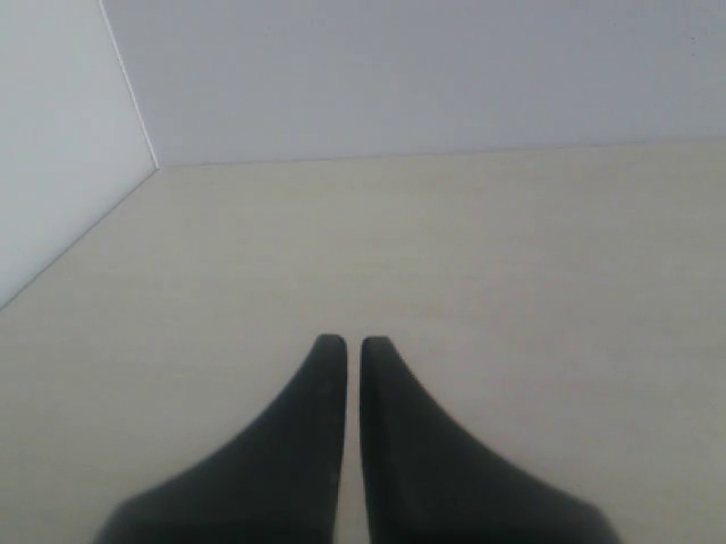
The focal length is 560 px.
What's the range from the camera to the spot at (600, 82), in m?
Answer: 0.63 m
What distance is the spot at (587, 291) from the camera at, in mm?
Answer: 432 mm
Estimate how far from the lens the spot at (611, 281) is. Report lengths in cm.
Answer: 44 cm
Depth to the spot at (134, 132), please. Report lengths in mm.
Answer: 729 mm
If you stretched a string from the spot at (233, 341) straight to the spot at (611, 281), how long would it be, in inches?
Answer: 12 in
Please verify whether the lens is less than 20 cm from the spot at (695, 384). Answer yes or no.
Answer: No
